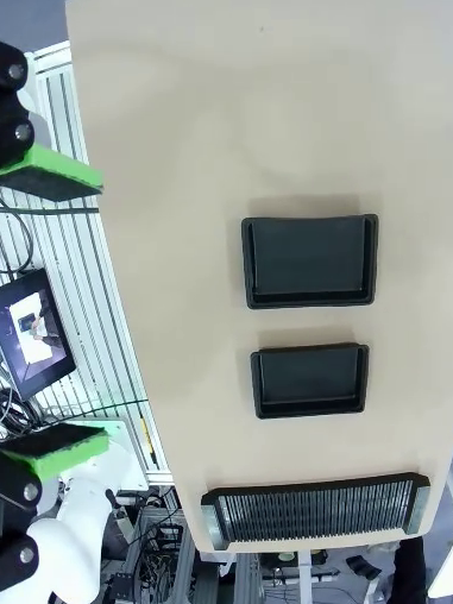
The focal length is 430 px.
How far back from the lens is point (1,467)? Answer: About 90 mm
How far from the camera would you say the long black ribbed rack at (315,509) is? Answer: About 839 mm
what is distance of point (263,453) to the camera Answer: About 801 mm
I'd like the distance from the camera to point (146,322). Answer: About 699 mm
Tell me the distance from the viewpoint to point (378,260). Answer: About 618 mm
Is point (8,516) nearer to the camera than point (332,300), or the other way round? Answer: Point (8,516)
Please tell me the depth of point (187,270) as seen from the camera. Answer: About 653 mm
